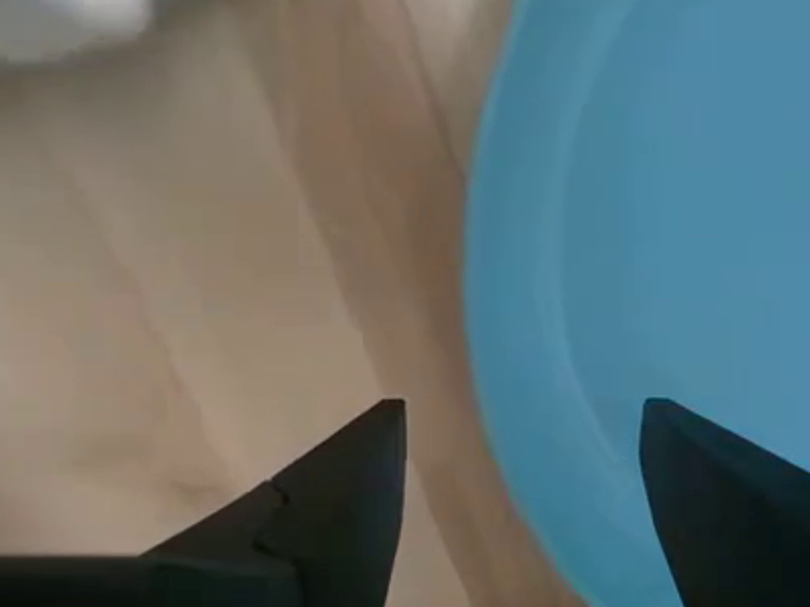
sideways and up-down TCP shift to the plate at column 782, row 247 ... Right: 7.5cm, up: 1.0cm.
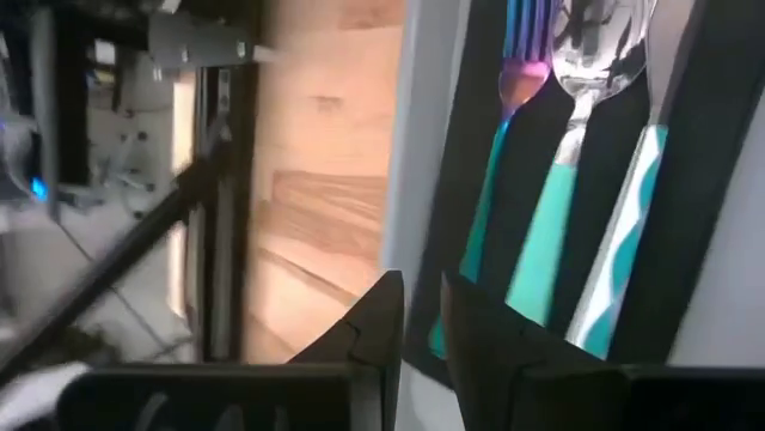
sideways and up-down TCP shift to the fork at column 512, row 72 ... Right: 5.0cm, up: 5.6cm.
